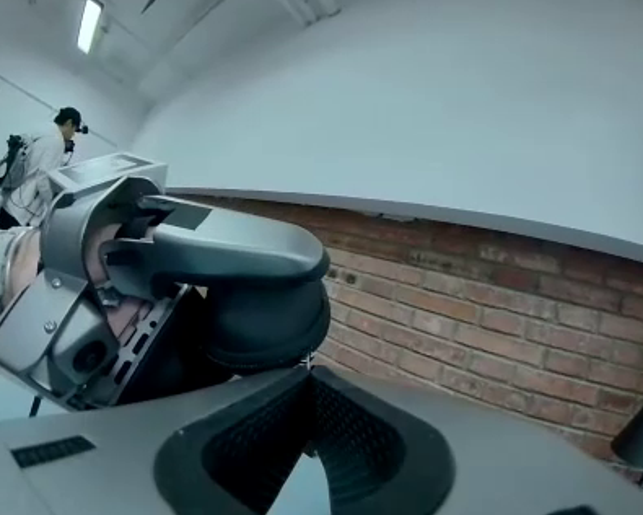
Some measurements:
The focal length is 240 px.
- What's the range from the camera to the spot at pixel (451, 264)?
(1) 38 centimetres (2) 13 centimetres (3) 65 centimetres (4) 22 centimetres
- 3
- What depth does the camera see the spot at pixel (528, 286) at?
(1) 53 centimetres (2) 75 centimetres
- 1
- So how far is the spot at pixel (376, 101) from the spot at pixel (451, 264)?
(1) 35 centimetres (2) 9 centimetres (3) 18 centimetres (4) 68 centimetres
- 4
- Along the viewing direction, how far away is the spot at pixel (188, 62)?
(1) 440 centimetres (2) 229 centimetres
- 2
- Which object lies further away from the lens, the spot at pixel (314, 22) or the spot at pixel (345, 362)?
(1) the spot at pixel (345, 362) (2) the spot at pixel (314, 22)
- 2
